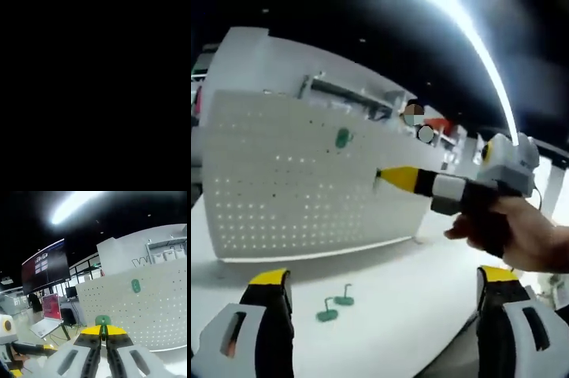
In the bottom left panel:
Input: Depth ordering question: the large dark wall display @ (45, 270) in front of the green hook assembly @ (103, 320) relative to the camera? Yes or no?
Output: No
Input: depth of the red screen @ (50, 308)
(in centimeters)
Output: 69.0 cm
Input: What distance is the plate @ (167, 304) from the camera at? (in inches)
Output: 6.9 in
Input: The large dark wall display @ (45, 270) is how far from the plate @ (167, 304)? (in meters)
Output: 0.777 m
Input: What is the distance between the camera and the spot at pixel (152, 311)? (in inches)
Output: 8.3 in
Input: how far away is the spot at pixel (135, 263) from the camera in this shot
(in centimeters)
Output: 239.0 cm
